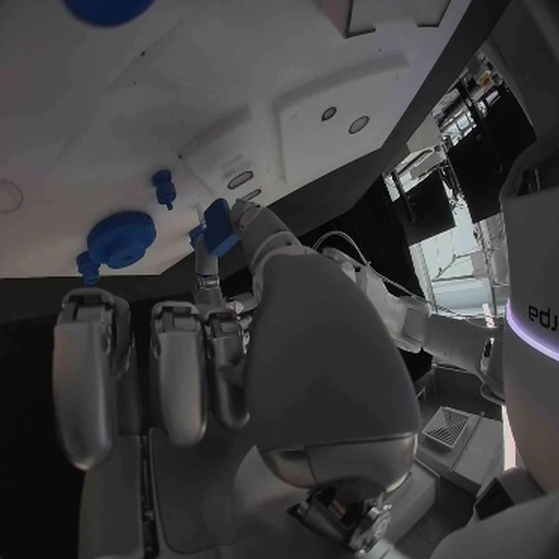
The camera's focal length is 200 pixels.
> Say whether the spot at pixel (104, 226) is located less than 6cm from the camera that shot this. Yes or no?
no
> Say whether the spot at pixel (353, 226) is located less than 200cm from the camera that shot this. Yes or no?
yes
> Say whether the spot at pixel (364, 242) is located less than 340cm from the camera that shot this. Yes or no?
yes
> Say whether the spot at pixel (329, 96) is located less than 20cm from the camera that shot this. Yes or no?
yes
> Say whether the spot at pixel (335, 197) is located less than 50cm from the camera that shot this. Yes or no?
yes
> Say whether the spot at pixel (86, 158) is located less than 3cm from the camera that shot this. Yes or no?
no
